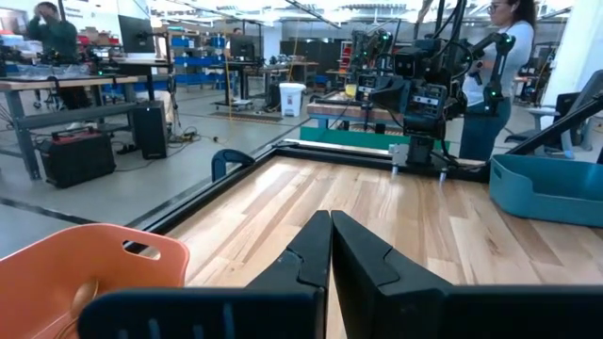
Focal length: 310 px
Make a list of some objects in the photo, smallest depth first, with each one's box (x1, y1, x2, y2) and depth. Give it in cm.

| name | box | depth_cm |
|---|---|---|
| orange plastic bin | [0, 224, 189, 339] | 27.9 |
| wooden spoon | [55, 279, 99, 339] | 29.5 |
| wooden workbench | [168, 157, 603, 286] | 48.5 |
| teal plastic bin | [490, 154, 603, 227] | 60.6 |
| blue clamp | [211, 149, 255, 182] | 69.6 |
| wooden workbench | [0, 76, 139, 91] | 300.9 |
| black speaker box | [132, 101, 168, 159] | 337.2 |
| computer monitor | [118, 15, 155, 53] | 373.3 |
| blue storage bin | [171, 38, 189, 47] | 511.9 |
| computer monitor | [230, 35, 255, 60] | 526.3 |
| blue storage bin | [211, 37, 225, 48] | 529.2 |
| white bucket | [279, 83, 306, 117] | 549.1 |

